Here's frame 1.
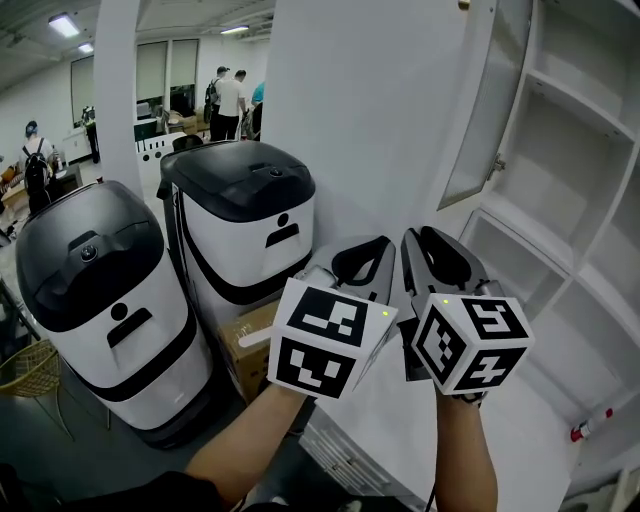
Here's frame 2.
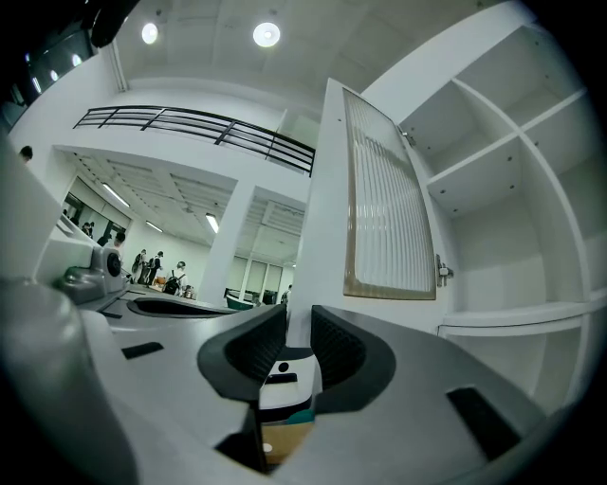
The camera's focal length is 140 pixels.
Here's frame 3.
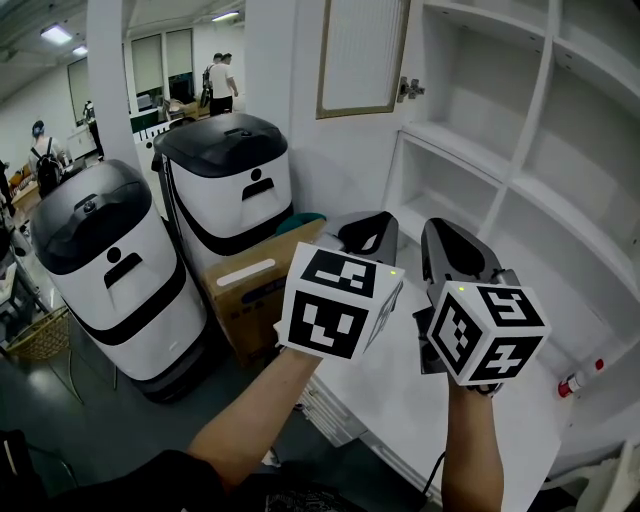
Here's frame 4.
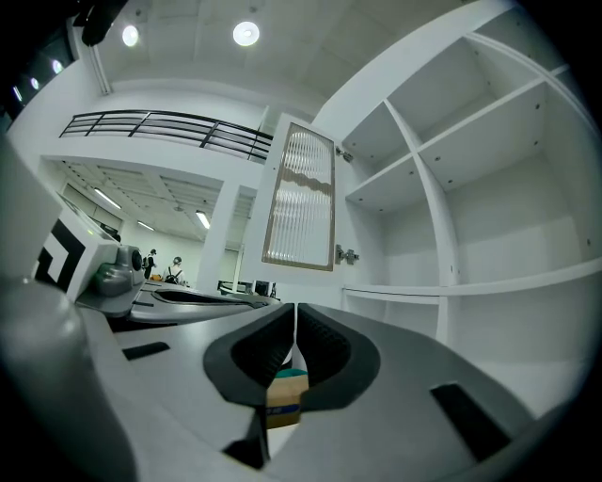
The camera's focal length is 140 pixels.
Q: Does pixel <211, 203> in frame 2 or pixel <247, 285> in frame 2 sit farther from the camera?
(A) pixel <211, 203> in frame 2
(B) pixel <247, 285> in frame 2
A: (B) pixel <247, 285> in frame 2
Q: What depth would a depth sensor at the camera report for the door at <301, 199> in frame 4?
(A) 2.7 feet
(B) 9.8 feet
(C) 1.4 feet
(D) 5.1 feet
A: (C) 1.4 feet
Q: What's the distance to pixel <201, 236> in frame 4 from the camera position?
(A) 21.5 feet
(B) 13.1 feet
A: (B) 13.1 feet
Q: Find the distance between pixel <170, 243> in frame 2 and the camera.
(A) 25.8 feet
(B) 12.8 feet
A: (B) 12.8 feet
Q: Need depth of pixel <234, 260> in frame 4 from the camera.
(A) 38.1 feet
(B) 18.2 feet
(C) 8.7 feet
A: (B) 18.2 feet
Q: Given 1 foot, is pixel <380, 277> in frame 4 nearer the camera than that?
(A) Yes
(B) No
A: (B) No
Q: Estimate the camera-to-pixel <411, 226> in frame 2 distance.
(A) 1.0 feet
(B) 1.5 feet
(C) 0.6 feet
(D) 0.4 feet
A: (C) 0.6 feet
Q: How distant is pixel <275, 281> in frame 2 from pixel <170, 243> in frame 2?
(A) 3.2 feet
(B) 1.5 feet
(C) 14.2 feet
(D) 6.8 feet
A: (C) 14.2 feet
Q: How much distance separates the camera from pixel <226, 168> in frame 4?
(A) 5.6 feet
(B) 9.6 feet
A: (A) 5.6 feet
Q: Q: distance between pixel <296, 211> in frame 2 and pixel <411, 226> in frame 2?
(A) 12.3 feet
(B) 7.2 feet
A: (B) 7.2 feet
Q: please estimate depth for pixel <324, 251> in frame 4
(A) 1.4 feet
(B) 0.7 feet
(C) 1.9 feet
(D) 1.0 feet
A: (A) 1.4 feet
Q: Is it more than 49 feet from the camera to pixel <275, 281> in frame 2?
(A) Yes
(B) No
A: (B) No
